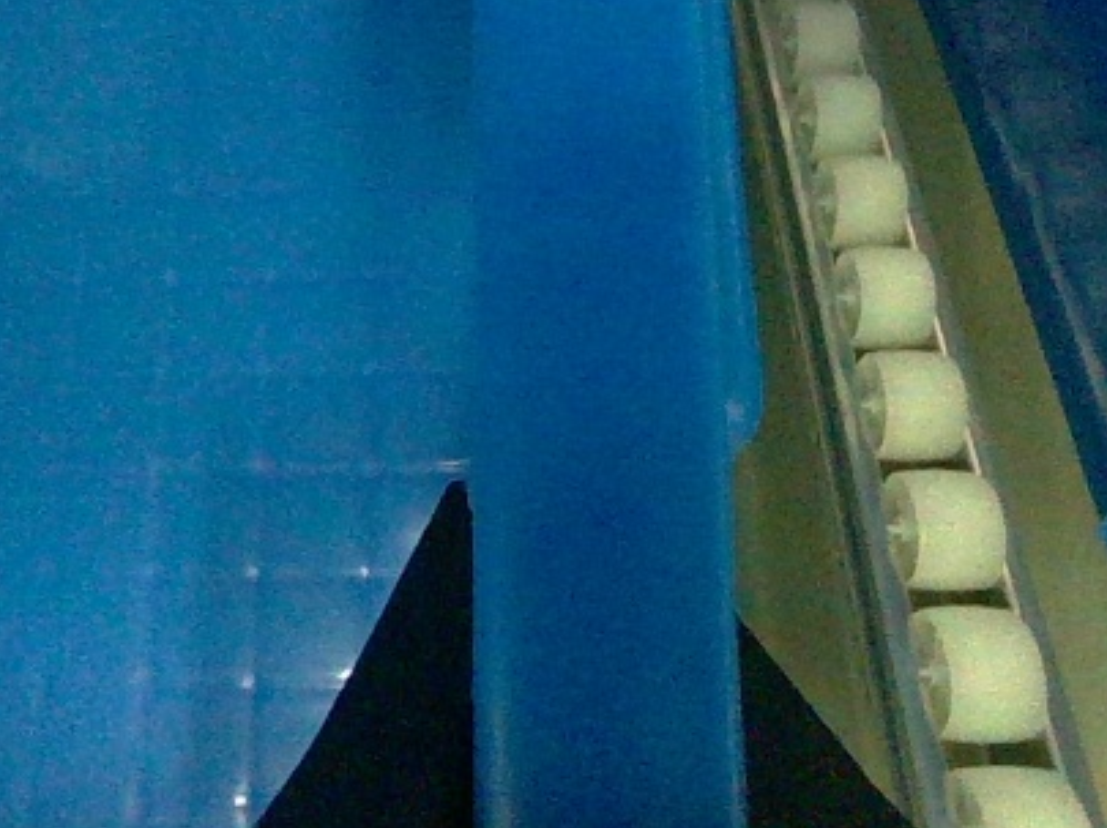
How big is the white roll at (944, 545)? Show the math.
Actual span ≈ 3.0 cm
Edge pixels: (944, 471), (944, 588)
Span in pixels = 588 - 471 = 117 px
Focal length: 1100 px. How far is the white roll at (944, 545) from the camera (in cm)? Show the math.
Depth = focal length * actual span / span in pixels = 1100 * 3.0 / 117 = 28.2 cm
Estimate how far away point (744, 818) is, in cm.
6.0
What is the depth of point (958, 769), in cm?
25.1
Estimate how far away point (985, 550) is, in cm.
27.1
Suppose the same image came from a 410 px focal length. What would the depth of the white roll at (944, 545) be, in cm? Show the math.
Depth = focal length * actual span / span in pixels = 410 * 3.0 / 117 = 10.5 cm
